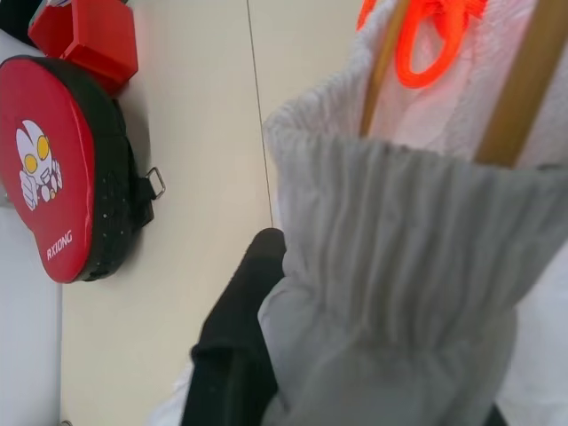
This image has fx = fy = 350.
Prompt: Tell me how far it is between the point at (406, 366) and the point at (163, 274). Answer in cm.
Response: 31.3

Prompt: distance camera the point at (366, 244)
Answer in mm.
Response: 103

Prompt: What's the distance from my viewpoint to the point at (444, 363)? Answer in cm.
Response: 9.1

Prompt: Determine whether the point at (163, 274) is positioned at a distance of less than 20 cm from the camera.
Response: Nope

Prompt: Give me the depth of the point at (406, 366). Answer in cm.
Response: 8.3

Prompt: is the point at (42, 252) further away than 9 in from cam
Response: Yep

